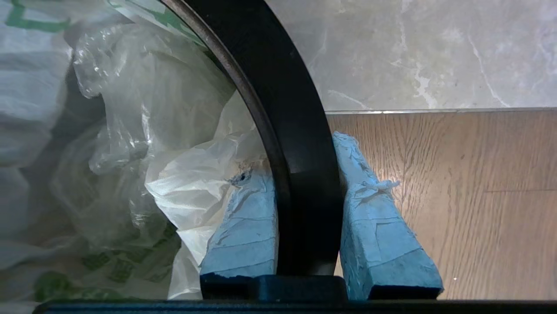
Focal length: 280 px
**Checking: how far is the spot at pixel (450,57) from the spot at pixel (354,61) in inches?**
5.6

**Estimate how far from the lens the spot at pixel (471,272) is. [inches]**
18.3

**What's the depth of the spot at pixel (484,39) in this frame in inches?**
15.9

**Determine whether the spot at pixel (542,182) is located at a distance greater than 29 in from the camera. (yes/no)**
no

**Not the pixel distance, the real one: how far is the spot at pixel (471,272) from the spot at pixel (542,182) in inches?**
7.1

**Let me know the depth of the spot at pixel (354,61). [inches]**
16.1

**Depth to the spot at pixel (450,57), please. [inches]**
16.0

